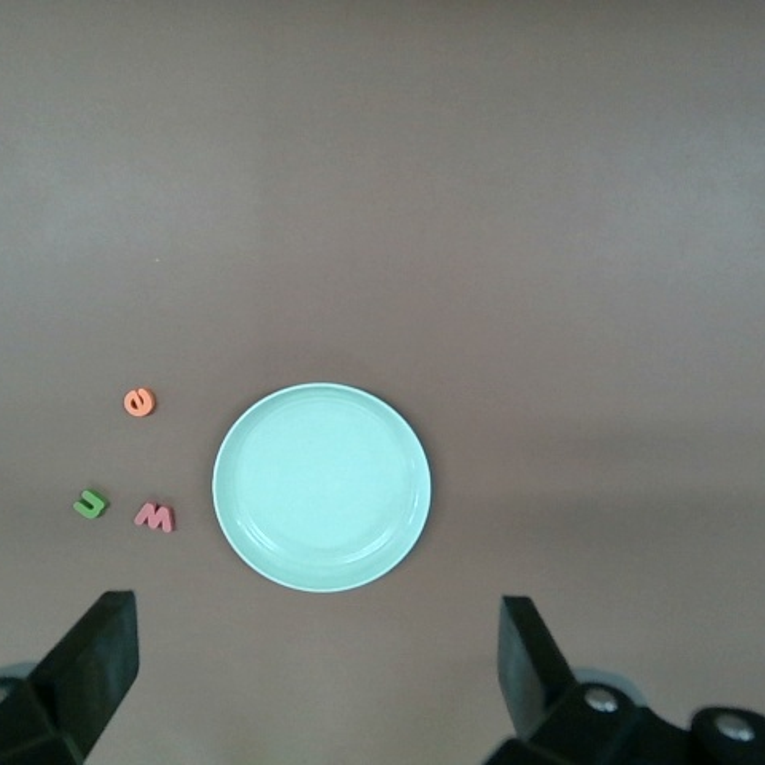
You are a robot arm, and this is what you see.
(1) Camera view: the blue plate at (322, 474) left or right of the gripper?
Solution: Left.
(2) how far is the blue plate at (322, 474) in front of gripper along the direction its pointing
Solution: Roughly 41.2 cm.
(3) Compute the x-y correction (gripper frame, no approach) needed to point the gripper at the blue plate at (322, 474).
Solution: 2.4 cm left and 7.2 cm down.
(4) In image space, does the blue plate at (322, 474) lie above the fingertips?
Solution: Yes.
